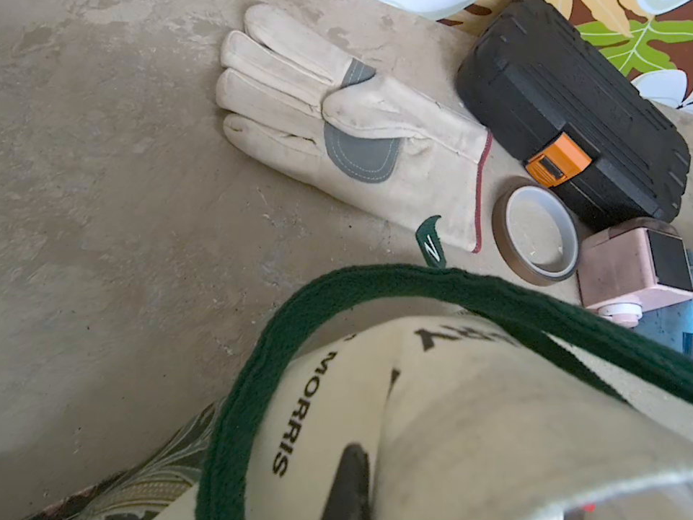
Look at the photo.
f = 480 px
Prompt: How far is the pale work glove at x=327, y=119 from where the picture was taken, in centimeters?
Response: The pale work glove at x=327, y=119 sits about 39.0 centimeters away.

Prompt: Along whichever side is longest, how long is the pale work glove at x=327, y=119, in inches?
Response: I make the pale work glove at x=327, y=119 about 9.6 inches.

